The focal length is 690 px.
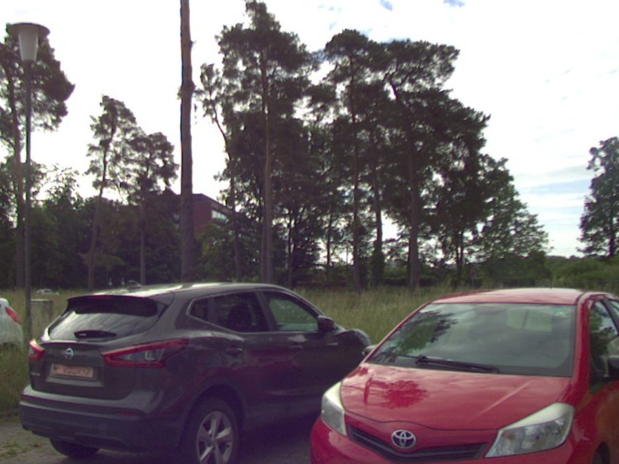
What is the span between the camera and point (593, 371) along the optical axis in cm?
435

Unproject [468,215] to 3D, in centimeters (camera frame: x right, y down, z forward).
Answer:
(1054, -105, 4969)

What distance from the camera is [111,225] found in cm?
7210

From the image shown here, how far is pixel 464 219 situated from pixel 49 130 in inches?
1112

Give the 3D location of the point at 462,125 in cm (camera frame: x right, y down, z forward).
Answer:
(953, -660, 4704)

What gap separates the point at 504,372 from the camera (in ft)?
14.1

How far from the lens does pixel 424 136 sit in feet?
159

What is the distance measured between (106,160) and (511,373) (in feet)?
235

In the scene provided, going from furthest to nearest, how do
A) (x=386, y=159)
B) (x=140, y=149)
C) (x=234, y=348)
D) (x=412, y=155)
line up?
(x=140, y=149) → (x=386, y=159) → (x=412, y=155) → (x=234, y=348)

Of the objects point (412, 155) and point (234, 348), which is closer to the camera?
point (234, 348)

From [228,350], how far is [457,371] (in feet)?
6.07

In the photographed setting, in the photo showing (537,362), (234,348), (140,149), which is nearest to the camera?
(537,362)

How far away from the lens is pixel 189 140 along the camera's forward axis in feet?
72.7

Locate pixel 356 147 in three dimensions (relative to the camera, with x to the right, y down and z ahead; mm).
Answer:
(3172, -5878, 51132)

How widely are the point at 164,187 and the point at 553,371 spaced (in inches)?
2626

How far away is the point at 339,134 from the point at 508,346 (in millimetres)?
47150

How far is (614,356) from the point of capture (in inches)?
187

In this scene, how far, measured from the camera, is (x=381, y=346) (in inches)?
204

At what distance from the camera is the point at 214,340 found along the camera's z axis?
5.32 m

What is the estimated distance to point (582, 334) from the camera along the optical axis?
15.1 ft

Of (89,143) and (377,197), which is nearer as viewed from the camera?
(377,197)

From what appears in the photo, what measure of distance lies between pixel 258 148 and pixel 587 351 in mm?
49452

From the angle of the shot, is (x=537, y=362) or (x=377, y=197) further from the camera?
(x=377, y=197)
